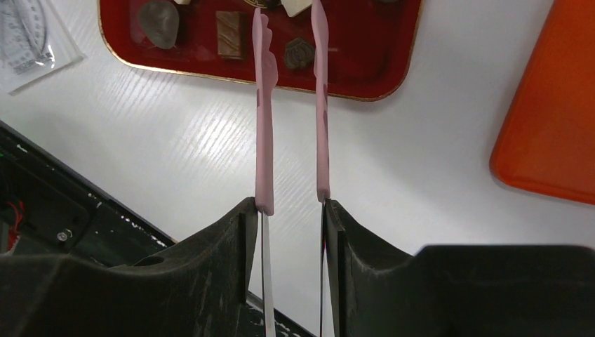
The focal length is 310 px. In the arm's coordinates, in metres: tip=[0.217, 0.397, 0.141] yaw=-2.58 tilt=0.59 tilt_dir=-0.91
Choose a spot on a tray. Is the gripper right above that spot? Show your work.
Tray: at (544, 150)
Where the gripper would land: (307, 146)
Offset right in the picture ≈ 0.207 m
Offset up in the picture ≈ -0.001 m
Picture right, in the arm's axes = (cos(yaw), sin(yaw)) = (cos(-2.58), sin(-2.58)) = (-0.846, -0.533)
Picture up, in the arm's axes = (-sin(yaw), cos(yaw)) = (0.533, -0.846)
Move = offset right · picture right + offset up · picture up = 0.207 · (-0.846, -0.533) + (-0.001) · (0.533, -0.846) = (-0.176, -0.109) m
New position = tip + move = (0.217, 0.397) + (-0.176, -0.109) = (0.041, 0.288) m
Distance to move = √((-0.176)² + (-0.109)²) = 0.207 m
Lined up (within 0.02 m)? 0.207 ≥ 0.02, so no
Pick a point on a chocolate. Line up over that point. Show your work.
Chocolate: at (230, 19)
Where the gripper would land: (307, 146)
Offset right in the picture ≈ -0.058 m
Offset up in the picture ≈ 0.103 m
Picture right, in the arm's axes = (cos(yaw), sin(yaw)) = (cos(-2.58), sin(-2.58)) = (-0.846, -0.533)
Picture up, in the arm's axes = (-sin(yaw), cos(yaw)) = (0.533, -0.846)
Move = offset right · picture right + offset up · picture up = -0.058 · (-0.846, -0.533) + 0.103 · (0.533, -0.846) = (0.104, -0.056) m
New position = tip + move = (0.217, 0.397) + (0.104, -0.056) = (0.321, 0.341) m
Distance to move = √(0.104² + (-0.056)²) = 0.118 m
Lined up already (within 0.02 m)? 0.118 ≥ 0.02, so no
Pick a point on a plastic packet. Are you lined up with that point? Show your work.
Plastic packet: at (38, 47)
Where the gripper would land: (307, 146)
Offset right in the picture ≈ -0.231 m
Offset up in the picture ≈ 0.087 m
Picture right, in the arm's axes = (cos(yaw), sin(yaw)) = (cos(-2.58), sin(-2.58)) = (-0.846, -0.533)
Picture up, in the arm's axes = (-sin(yaw), cos(yaw)) = (0.533, -0.846)
Move = offset right · picture right + offset up · picture up = -0.231 · (-0.846, -0.533) + 0.087 · (0.533, -0.846) = (0.242, 0.050) m
New position = tip + move = (0.217, 0.397) + (0.242, 0.050) = (0.459, 0.447) m
Distance to move = √(0.242² + 0.050²) = 0.247 m
Lined up (within 0.02 m)? 0.247 ≥ 0.02, so no
